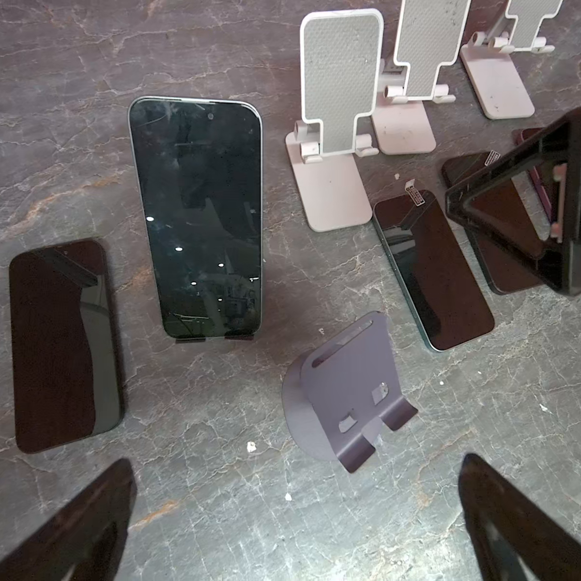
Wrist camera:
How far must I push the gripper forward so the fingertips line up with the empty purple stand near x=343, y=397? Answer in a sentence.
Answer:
In the pointing direction, the distance still to close between the jaws and the empty purple stand is 3.2 inches.
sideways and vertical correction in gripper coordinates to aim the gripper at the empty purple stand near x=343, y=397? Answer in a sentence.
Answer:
In gripper coordinates, pointing the fingers straight at the empty purple stand near x=343, y=397 calls for a shift of 1.1 inches to the right and 2.0 inches down.
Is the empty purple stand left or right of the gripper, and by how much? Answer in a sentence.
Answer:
With respect to the gripper tips, the lateral displacement of the empty purple stand is 1.1 inches to the right.
